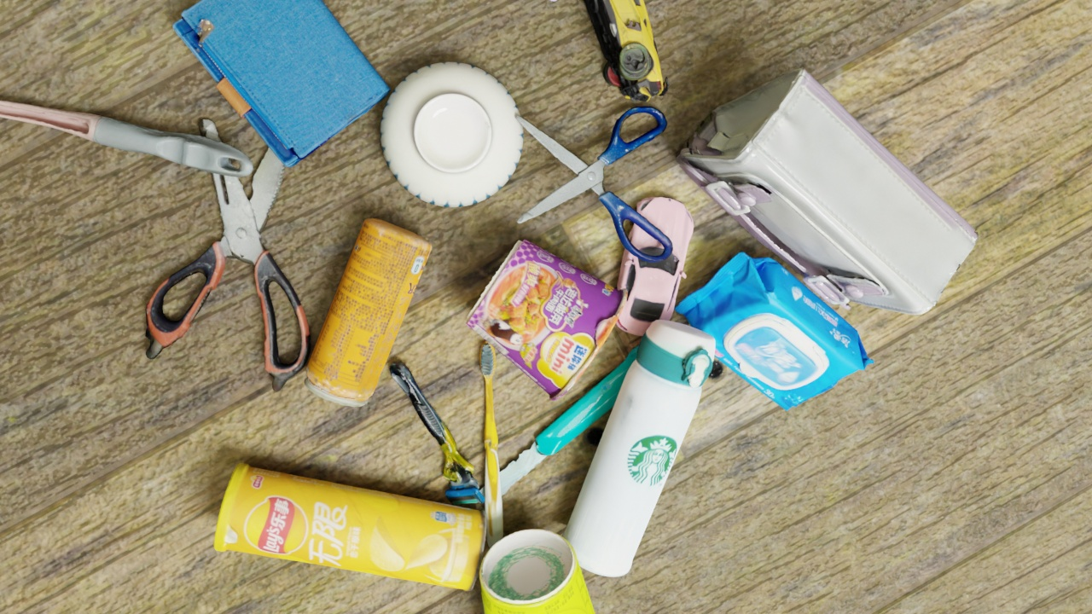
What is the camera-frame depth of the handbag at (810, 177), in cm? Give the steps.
Opposite edges: (724, 105), (936, 305)
Physical size across the view ≈ 23.4 cm
Apparent size = √((936 - 724)² + (305 - 105)²) = 291 px
Focal length ≈ 780 px
Distance from the camera = focal length · physical size / apparent size = 780 · 23.4 / 291 = 62.7 cm
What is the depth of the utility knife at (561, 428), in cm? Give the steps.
Opposite edges: (500, 480), (635, 358)
Physical size across the view ≈ 16.4 cm
Apparent size = √((635 - 500)² + (480 - 358)²) = 182 px
Distance from the camera = focal length · physical size / apparent size = 780 · 16.4 / 182 = 70.3 cm
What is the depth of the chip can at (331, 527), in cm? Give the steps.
Opposite edges: (221, 505), (480, 556)
Physical size across the view ≈ 22.3 cm
Apparent size = √((480 - 221)² + (556 - 505)²) = 264 px
Distance from the camera = focal length · physical size / apparent size = 780 · 22.3 / 264 = 65.9 cm
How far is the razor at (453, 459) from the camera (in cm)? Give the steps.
Opposite edges: (401, 362), (467, 506)
Physical size across the view ≈ 13.8 cm
Apparent size = √((467 - 401)² + (506 - 362)²) = 158 px
Distance from the camera = focal length · physical size / apparent size = 780 · 13.8 / 158 = 68.1 cm
